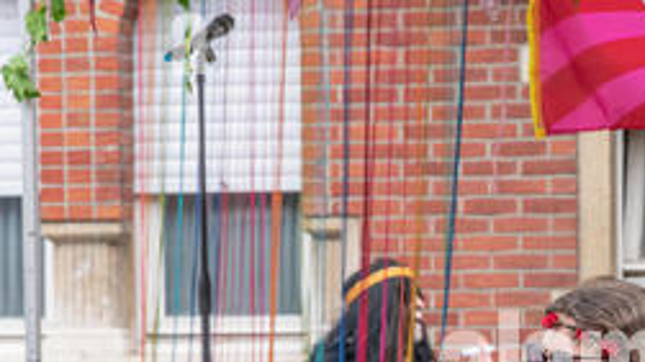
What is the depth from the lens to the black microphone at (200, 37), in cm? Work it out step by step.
Opposite edges: (166, 61), (232, 14)
Real size parallel to the image plane ≈ 24.4 cm
Size in pixels = √((232 - 166)² + (61 - 14)²) = 81 px
Focal length ≈ 3570 px
Distance from the camera = focal length · real size / size in pixels = 3570 · 24.4 / 81 = 1075.4 cm
